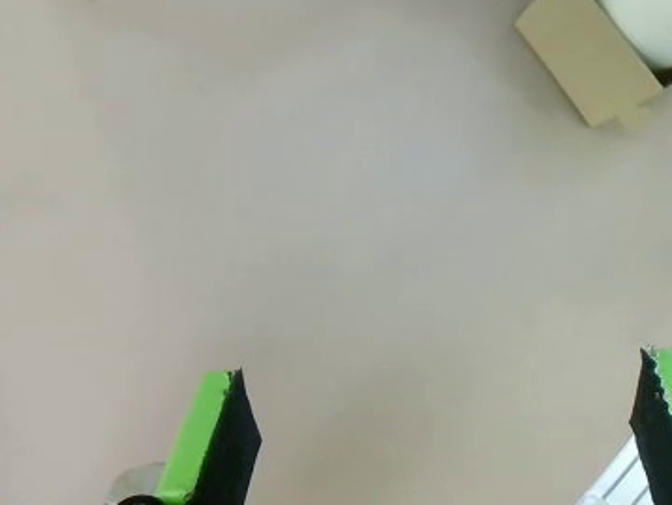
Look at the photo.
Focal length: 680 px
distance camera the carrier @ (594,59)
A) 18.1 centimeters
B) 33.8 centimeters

B) 33.8 centimeters

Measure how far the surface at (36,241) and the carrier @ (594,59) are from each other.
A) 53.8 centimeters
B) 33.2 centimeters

B) 33.2 centimeters

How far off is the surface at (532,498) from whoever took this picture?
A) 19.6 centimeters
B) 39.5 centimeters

B) 39.5 centimeters

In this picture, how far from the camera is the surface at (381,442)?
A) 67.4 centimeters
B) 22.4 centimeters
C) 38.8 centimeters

C) 38.8 centimeters

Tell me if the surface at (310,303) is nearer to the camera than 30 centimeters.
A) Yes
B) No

B) No

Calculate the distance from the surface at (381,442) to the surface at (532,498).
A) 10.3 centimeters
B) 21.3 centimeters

A) 10.3 centimeters

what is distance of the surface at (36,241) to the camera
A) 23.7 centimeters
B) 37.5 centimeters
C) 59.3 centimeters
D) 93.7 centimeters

B) 37.5 centimeters

